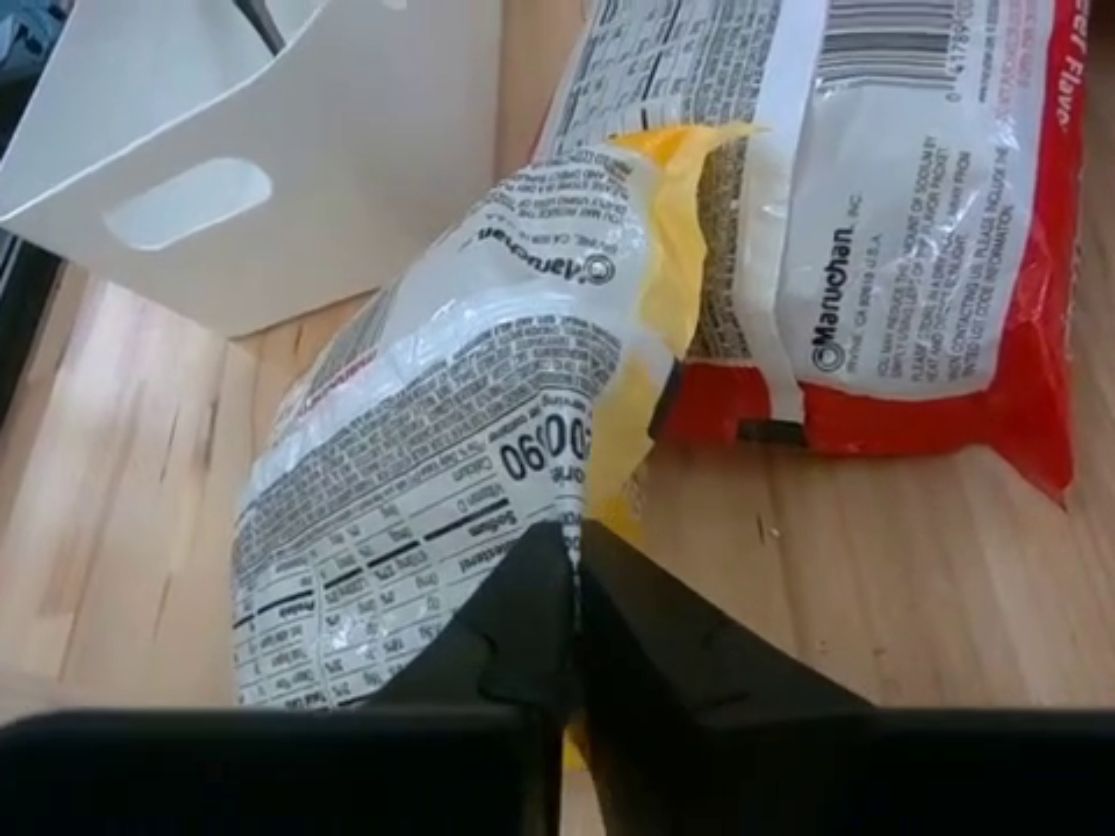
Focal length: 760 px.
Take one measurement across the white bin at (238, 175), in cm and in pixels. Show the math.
True size ≈ 15.4 cm
Edges: (1, 167), (491, 167)
Size in the image = 491 − 1 = 490 px
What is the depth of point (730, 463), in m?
0.162
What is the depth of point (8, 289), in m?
0.366
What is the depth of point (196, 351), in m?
0.289
